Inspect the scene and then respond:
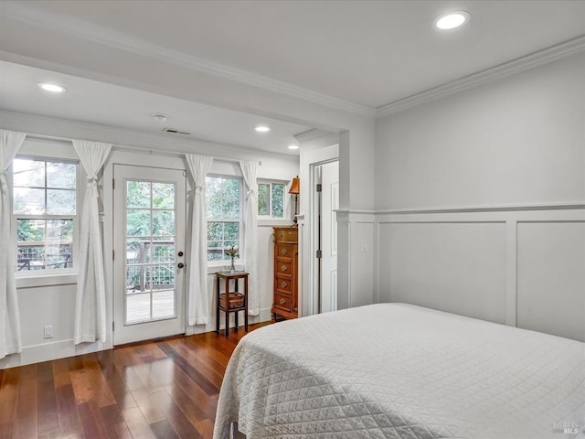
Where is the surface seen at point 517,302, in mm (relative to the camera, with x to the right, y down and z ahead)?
(1417, 520, 2156)

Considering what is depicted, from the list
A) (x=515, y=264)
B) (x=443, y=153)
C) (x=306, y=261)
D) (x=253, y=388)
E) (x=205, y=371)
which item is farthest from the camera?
(x=306, y=261)

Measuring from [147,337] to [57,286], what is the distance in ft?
3.65

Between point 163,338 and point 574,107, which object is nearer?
point 574,107

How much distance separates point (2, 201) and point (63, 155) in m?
0.70

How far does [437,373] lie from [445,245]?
1.33m

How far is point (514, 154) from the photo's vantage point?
2.17 metres

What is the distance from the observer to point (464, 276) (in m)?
2.43

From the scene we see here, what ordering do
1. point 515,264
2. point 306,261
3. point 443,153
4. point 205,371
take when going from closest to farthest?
1. point 515,264
2. point 443,153
3. point 205,371
4. point 306,261

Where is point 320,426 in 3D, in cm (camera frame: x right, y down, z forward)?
(11, 81, 135)

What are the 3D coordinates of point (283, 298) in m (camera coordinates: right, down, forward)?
(-0.12, 1.08, 4.67)

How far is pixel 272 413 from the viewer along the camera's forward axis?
1558mm

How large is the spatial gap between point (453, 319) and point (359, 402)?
127 cm

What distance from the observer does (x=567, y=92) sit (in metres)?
1.96

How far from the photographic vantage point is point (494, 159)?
2275 mm

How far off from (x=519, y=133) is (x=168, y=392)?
125 inches

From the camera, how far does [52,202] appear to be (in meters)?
3.53

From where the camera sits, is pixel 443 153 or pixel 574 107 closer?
pixel 574 107

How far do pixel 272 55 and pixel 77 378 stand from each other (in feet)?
10.3

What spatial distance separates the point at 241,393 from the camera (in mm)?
1808

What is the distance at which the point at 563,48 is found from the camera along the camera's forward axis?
76.4 inches

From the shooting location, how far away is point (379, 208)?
3.07 meters

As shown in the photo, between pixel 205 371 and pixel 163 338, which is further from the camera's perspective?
pixel 163 338
